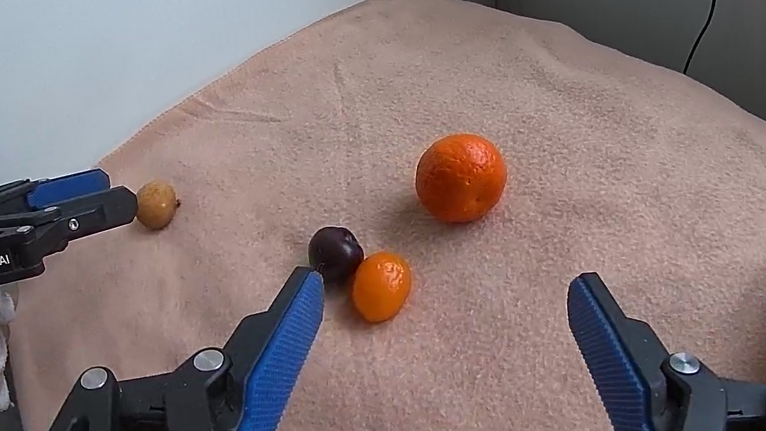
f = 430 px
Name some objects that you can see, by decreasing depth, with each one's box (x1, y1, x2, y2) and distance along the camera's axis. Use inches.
1. large orange fruit: [415, 134, 507, 223], 6.9 in
2. dark purple grape: [308, 227, 364, 285], 6.7 in
3. large orange fruit: [352, 251, 412, 323], 6.3 in

